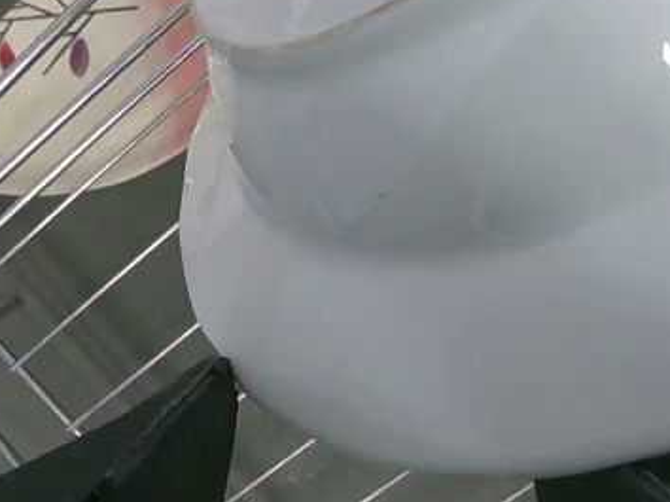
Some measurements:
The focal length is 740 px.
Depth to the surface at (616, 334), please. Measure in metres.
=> 0.087
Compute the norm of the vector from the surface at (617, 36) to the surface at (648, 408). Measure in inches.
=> 1.7
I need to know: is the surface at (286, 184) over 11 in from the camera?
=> Nope
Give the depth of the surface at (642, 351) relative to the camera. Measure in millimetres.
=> 86
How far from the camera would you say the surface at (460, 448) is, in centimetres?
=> 10.0
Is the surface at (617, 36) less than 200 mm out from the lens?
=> Yep
